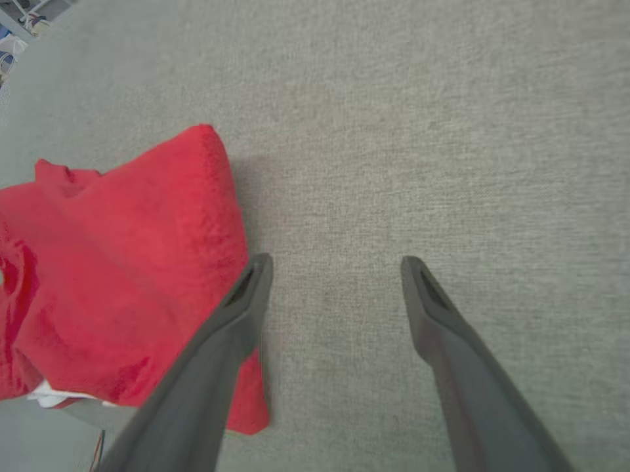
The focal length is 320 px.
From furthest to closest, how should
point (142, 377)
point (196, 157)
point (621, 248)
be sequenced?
1. point (142, 377)
2. point (196, 157)
3. point (621, 248)

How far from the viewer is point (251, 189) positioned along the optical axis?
178mm

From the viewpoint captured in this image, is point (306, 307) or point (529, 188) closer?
point (529, 188)

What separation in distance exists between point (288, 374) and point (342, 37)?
0.175 metres

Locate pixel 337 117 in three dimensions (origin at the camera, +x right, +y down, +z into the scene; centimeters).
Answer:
(1.2, -6.0, 16.1)

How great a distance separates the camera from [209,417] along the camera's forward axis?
63 mm

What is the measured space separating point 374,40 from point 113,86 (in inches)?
9.12

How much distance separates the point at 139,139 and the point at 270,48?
0.117 meters

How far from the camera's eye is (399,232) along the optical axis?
5.39 inches

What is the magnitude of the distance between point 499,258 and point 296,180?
0.322 ft

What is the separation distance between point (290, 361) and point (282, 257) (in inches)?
1.97

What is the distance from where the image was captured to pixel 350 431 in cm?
13.6

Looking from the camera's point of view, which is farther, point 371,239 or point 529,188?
point 371,239

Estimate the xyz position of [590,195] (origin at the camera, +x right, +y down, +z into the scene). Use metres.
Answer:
(0.097, -0.014, 0.108)

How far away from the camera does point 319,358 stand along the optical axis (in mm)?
147

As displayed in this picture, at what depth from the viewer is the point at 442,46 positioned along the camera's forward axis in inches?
5.64

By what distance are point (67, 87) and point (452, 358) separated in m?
0.417

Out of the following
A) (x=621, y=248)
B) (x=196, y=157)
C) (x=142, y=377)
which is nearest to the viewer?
(x=621, y=248)

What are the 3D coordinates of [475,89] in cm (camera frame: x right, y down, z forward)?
(6.8, -6.2, 13.3)

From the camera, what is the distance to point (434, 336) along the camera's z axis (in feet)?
0.263

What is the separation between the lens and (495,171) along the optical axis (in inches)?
4.86

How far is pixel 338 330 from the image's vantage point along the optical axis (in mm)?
144

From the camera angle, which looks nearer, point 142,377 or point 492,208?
point 492,208
